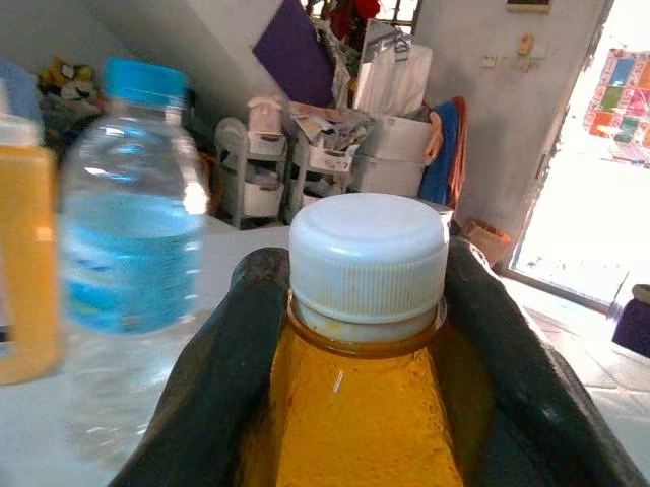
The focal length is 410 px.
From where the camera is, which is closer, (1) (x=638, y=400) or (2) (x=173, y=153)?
(2) (x=173, y=153)

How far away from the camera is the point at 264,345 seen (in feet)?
0.202

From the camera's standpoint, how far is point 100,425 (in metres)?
0.228

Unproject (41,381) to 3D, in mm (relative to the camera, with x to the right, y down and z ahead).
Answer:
(-188, 97, 276)

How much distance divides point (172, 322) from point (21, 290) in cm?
11.3

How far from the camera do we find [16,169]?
0.235m

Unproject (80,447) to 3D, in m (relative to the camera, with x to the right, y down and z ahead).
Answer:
(-0.140, 0.122, 0.238)

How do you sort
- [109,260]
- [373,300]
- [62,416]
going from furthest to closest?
[62,416] > [109,260] > [373,300]

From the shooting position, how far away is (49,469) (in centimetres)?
22.3

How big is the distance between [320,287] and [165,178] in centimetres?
15.3

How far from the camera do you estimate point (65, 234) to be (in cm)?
19.1

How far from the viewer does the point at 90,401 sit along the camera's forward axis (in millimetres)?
223

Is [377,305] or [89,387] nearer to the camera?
[377,305]

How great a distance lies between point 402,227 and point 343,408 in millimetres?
31

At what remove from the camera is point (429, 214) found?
0.226 ft

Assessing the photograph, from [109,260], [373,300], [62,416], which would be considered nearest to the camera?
[373,300]

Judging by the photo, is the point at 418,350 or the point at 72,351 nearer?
the point at 418,350

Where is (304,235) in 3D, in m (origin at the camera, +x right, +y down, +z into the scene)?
(-0.003, 0.000, 0.065)

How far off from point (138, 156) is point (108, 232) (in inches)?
1.46

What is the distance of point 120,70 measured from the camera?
0.185 meters

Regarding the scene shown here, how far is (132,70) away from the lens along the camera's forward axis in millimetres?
185
